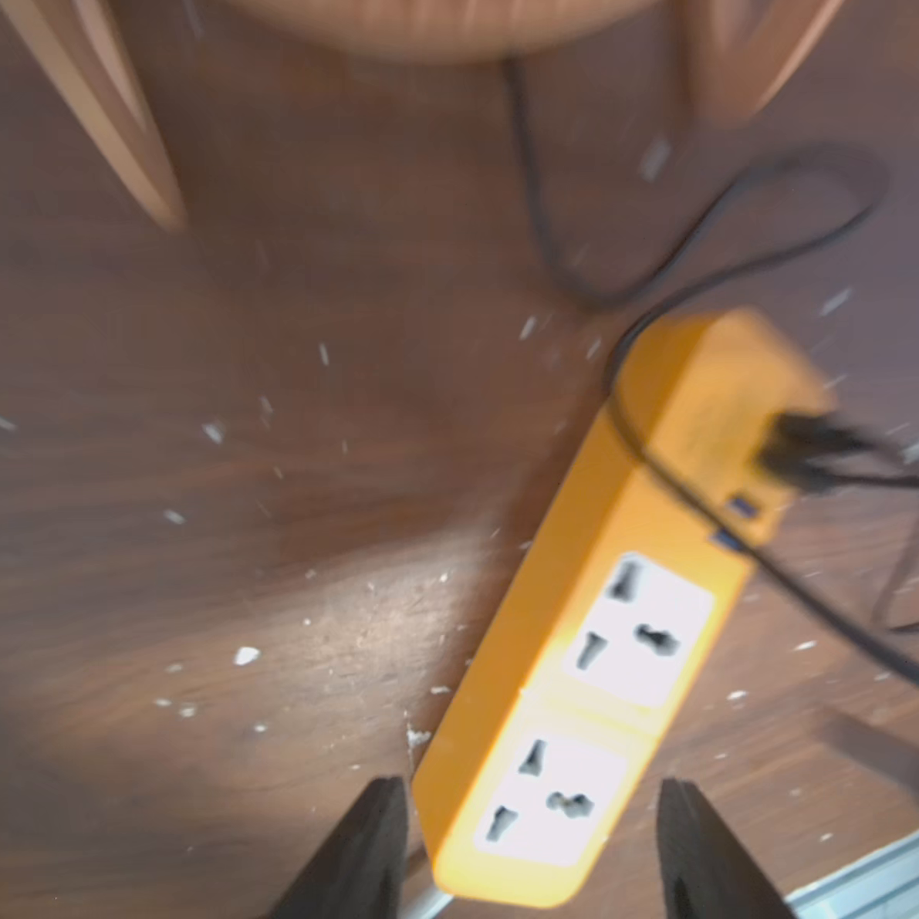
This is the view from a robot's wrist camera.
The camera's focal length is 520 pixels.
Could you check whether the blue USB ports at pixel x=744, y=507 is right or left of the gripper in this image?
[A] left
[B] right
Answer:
B
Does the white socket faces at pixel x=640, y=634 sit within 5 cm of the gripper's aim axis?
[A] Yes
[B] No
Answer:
A
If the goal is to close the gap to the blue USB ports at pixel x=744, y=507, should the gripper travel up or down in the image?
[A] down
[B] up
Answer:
B
